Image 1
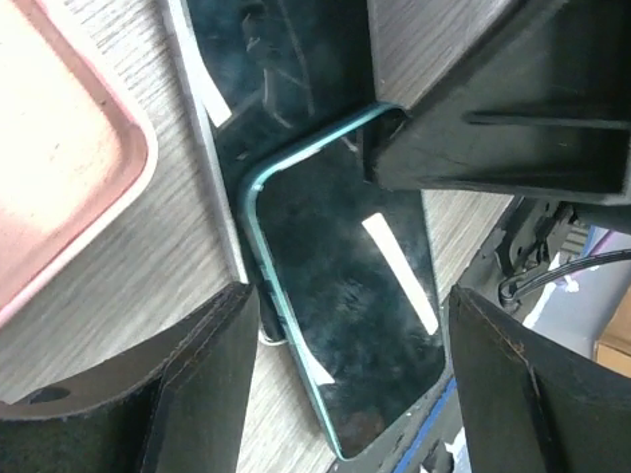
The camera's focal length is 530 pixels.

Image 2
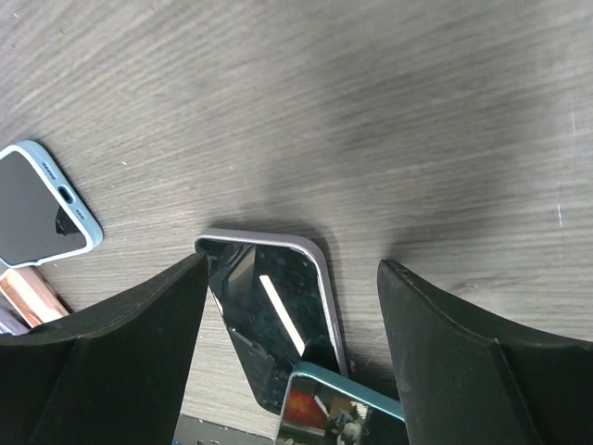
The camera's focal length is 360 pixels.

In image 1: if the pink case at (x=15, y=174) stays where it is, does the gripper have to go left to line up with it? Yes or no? yes
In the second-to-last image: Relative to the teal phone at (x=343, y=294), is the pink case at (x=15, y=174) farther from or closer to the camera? closer
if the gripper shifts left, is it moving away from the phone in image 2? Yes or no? no
